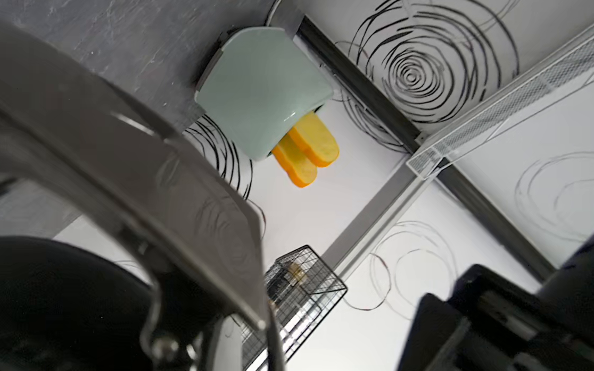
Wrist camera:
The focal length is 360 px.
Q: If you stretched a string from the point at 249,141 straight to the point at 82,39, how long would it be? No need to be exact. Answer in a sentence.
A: The vector from the point at 249,141 to the point at 82,39 has a length of 33 centimeters.
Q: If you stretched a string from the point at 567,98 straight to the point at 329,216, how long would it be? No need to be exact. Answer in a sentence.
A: The vector from the point at 567,98 to the point at 329,216 has a length of 38 centimeters.
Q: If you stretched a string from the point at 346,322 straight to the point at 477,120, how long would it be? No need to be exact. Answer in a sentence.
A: The vector from the point at 346,322 to the point at 477,120 has a length of 40 centimeters.
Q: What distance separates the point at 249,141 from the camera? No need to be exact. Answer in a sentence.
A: The z-distance from the camera to the point at 249,141 is 60 centimeters.
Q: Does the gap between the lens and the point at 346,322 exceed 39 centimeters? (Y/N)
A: Y
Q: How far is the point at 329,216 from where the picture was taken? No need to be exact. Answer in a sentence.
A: Measured from the camera, the point at 329,216 is 74 centimeters away.
